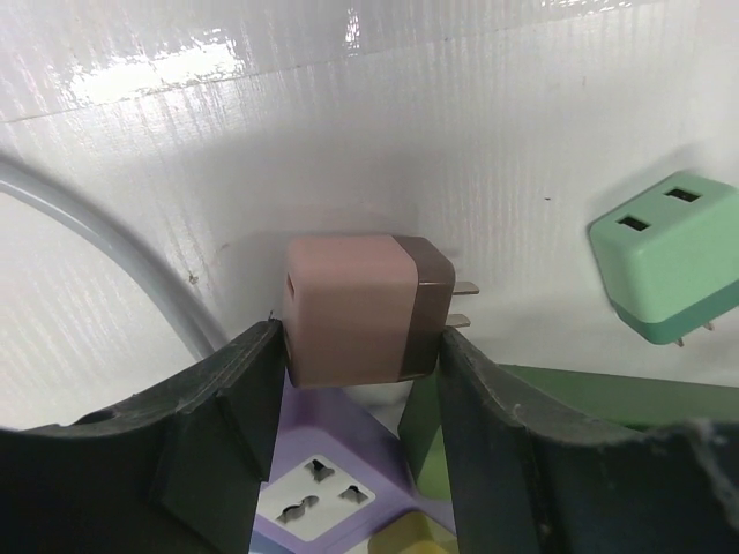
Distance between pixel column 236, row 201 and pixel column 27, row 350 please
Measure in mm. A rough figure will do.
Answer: Around 88 mm.
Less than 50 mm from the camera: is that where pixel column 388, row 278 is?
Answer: no
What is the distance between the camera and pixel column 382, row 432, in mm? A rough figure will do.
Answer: It's roughly 183 mm from the lens.
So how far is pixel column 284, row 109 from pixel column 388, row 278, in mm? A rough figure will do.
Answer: About 56 mm, straight-line.
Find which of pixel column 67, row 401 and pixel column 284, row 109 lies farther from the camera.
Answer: Pixel column 67, row 401, by depth.
